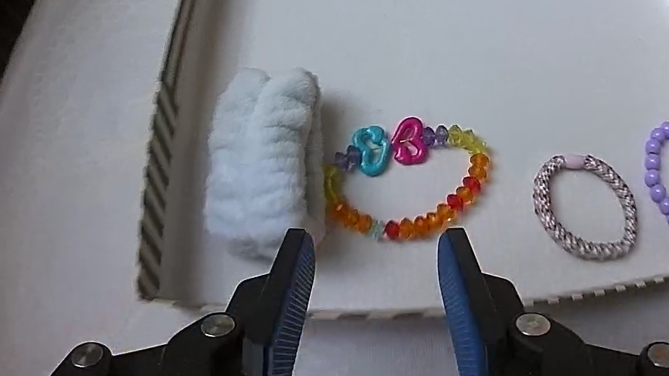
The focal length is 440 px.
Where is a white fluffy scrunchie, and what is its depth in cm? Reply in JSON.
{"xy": [262, 170], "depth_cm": 17.2}
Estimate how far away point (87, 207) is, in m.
0.197
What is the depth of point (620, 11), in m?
0.262
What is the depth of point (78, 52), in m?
0.233
